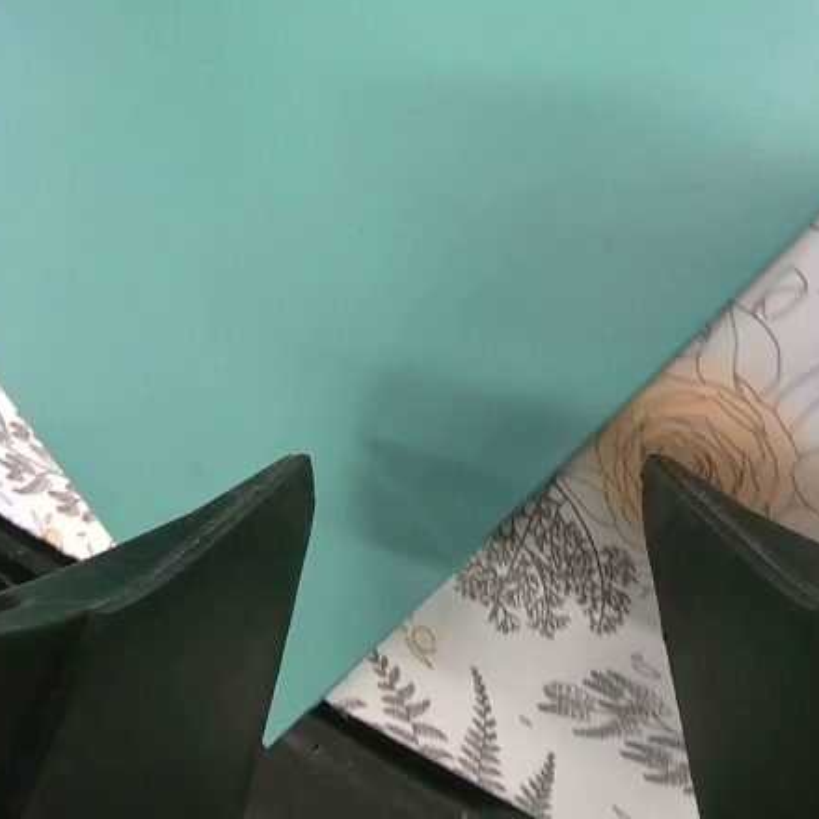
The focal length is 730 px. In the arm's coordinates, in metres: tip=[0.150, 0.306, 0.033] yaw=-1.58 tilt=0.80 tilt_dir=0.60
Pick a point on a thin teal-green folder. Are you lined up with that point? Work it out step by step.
Thin teal-green folder: pixel (373, 200)
Spot straight below the gripper: (522, 445)
Error right in the image ≈ -0.038 m
Error up in the image ≈ 0.054 m
Image right, in the arm's axes = (cos(yaw), sin(yaw)) = (cos(-1.58), sin(-1.58)) = (-0.009, -1.000)
Image up, in the arm's axes = (-sin(yaw), cos(yaw)) = (1.000, -0.009)
Move = error right × image right + error up × image up = -0.038 × (-0.009, -1.000) + 0.054 × (1.000, -0.009) = (0.054, 0.038) m
Goal = tip + move = (0.150, 0.306) + (0.054, 0.038) = (0.204, 0.344) m
Distance to move = √(0.054² + 0.038²) = 0.066 m
Lined up (within 0.02 m)? 0.066 ≥ 0.02, so no
